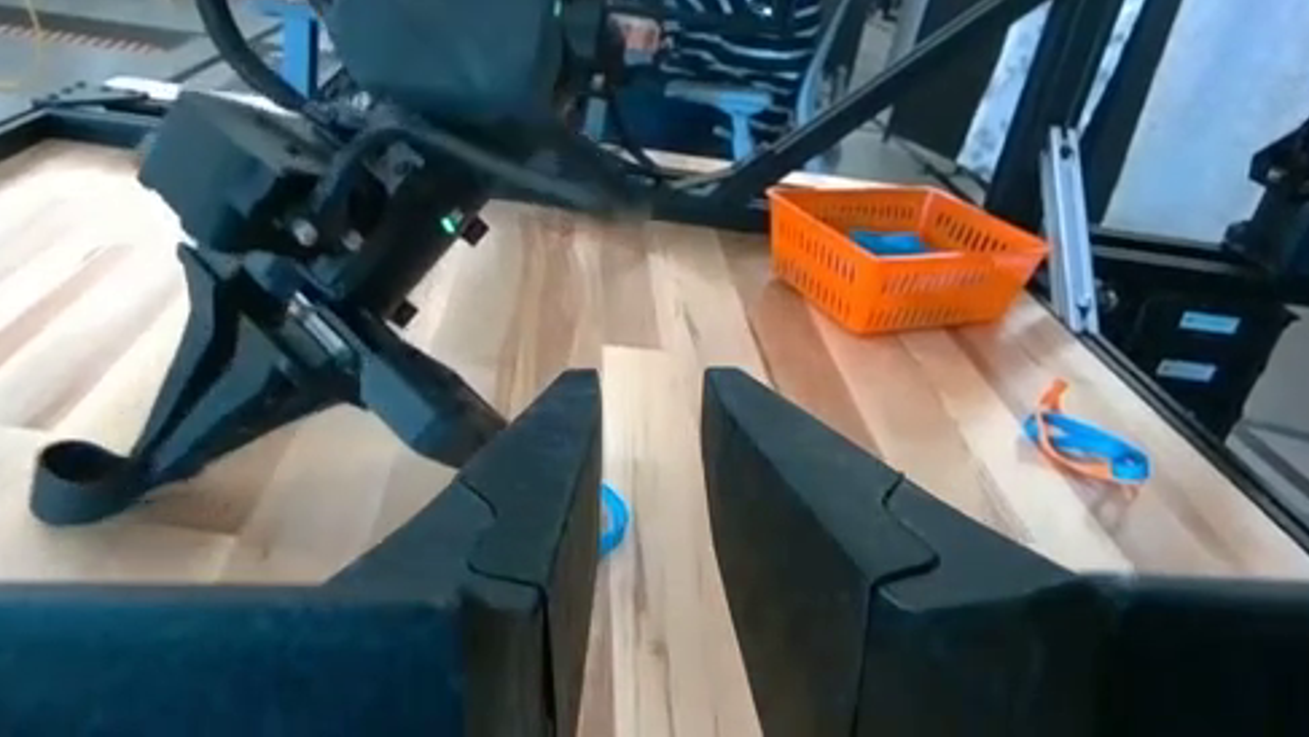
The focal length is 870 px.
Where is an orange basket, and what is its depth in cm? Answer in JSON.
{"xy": [942, 289], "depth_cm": 52.3}
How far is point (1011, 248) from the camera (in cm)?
56.3
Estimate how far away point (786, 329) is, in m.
0.515
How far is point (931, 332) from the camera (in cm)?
53.9
